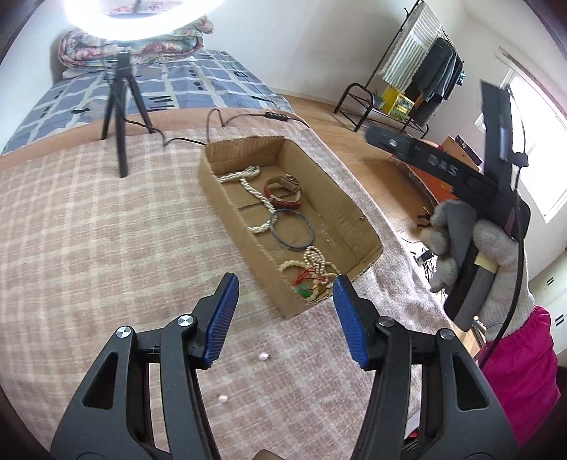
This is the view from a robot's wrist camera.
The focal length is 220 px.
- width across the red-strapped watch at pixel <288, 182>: 6.1 cm
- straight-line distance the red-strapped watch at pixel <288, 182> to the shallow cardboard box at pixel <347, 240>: 13.3 cm
